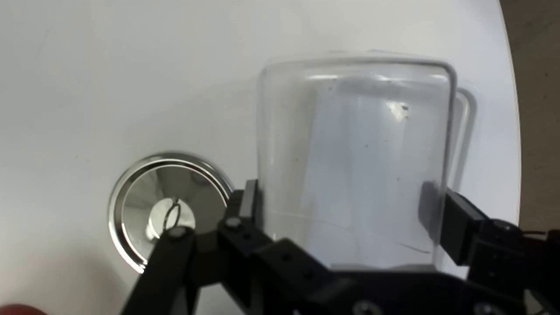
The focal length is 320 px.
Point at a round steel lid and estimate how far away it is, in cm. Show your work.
Position in the image: (172, 190)
Edge pixels: (110, 234), (217, 170)
Size in pixels = √((217 - 110)² + (234 - 170)²) = 125 px
Real size ≈ 9.7 cm
Distance = focal length · real size / size in pixels = 320 · 9.7 / 125 = 24.8 cm
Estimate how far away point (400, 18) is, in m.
0.213
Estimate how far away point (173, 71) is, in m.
0.228
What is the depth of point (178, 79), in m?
0.229
